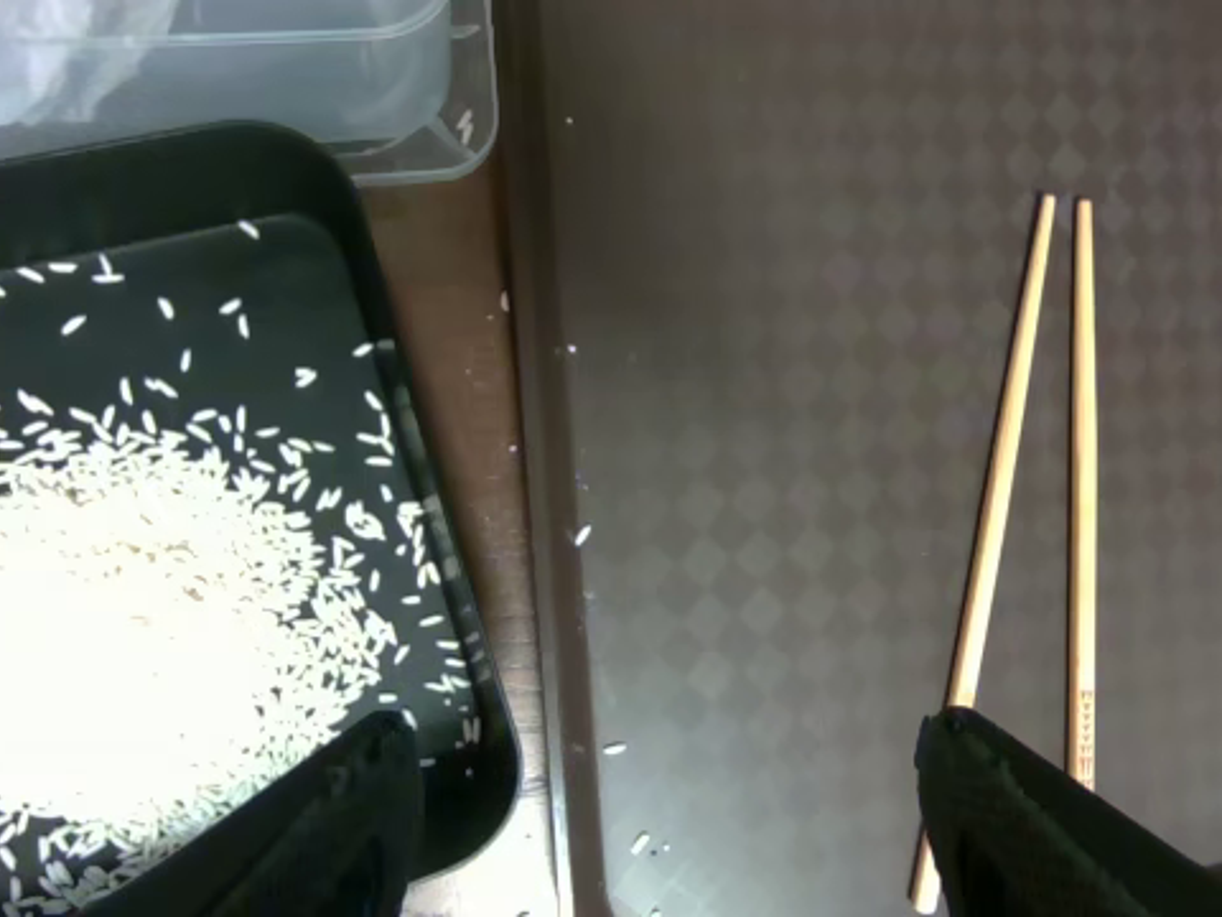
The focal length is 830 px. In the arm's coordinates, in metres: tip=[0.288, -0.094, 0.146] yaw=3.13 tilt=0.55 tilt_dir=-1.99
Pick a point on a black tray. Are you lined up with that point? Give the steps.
Black tray: at (785, 156)
Going straight down, the gripper lands at: (534, 597)
Offset right in the picture ~ 0.076 m
Offset up in the picture ~ 0.139 m
Picture right, in the arm's axes = (cos(yaw), sin(yaw)) = (cos(3.13), sin(3.13)) = (-1.000, 0.012)
Picture up, in the arm's axes = (-sin(yaw), cos(yaw)) = (-0.012, -1.000)
Move = offset right * picture right + offset up * picture up = 0.076 * (-1.000, 0.012) + 0.139 * (-0.012, -1.000) = (-0.078, -0.138) m
New position = tip + move = (0.288, -0.094) + (-0.078, -0.138) = (0.210, -0.232) m
Length of the move = sqrt((-0.078)**2 + (-0.138)**2) = 0.159 m
Lined up (within 0.02 m)? 0.159 >= 0.02, so no
